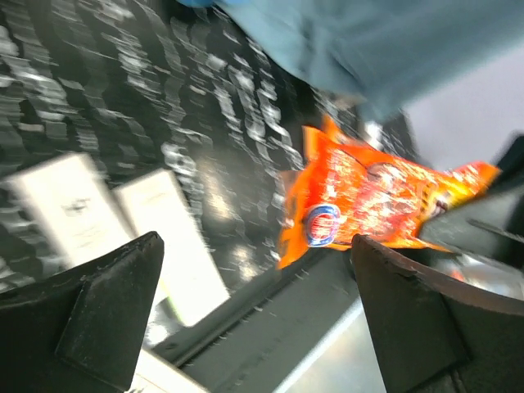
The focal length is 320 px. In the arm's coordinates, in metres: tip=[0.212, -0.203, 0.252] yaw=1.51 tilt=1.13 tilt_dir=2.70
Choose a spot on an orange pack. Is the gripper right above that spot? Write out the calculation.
Orange pack: pixel (354, 188)
Where the gripper would land: (120, 240)
Gap right in the picture ≈ 0.052 m
Gap up in the picture ≈ 0.028 m
Picture right, in the arm's axes = (cos(yaw), sin(yaw)) = (cos(1.51), sin(1.51)) = (0.061, 0.998)
Picture up, in the arm's axes = (-sin(yaw), cos(yaw)) = (-0.998, 0.061)
Move = gap right × picture right + gap up × picture up = 0.052 × (0.061, 0.998) + 0.028 × (-0.998, 0.061) = (-0.025, 0.054) m
Target = tip + move = (0.212, -0.203) + (-0.025, 0.054) = (0.187, -0.149) m
Distance to move = √((-0.025)² + 0.054²) = 0.060 m
Lined up (within 0.02 m)? 0.060 ≥ 0.02, so no
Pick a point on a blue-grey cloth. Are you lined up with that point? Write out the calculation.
Blue-grey cloth: pixel (382, 51)
Where the gripper would land: (120, 240)
Gap right in the picture ≈ 0.281 m
Gap up in the picture ≈ 0.258 m
Picture right, in the arm's axes = (cos(yaw), sin(yaw)) = (cos(1.51), sin(1.51)) = (0.061, 0.998)
Picture up, in the arm's axes = (-sin(yaw), cos(yaw)) = (-0.998, 0.061)
Move = gap right × picture right + gap up × picture up = 0.281 × (0.061, 0.998) + 0.258 × (-0.998, 0.061) = (-0.240, 0.296) m
Target = tip + move = (0.212, -0.203) + (-0.240, 0.296) = (-0.028, 0.093) m
Distance to move = √((-0.240)² + 0.296²) = 0.381 m
Lined up (within 0.02 m)? 0.381 ≥ 0.02, so no
